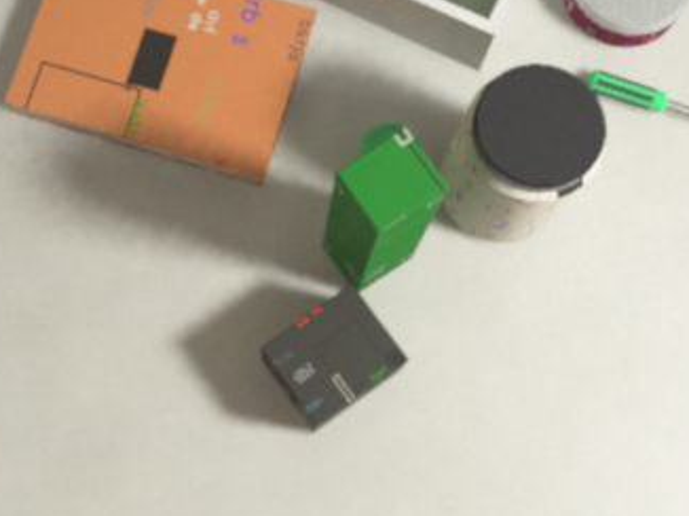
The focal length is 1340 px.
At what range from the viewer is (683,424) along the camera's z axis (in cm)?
94.4

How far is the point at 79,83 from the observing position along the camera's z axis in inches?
37.11

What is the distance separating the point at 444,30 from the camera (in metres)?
0.941

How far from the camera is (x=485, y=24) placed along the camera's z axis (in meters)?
0.913

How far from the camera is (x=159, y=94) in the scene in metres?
0.944

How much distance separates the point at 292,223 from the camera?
956 millimetres

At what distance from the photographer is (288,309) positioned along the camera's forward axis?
94.4 centimetres
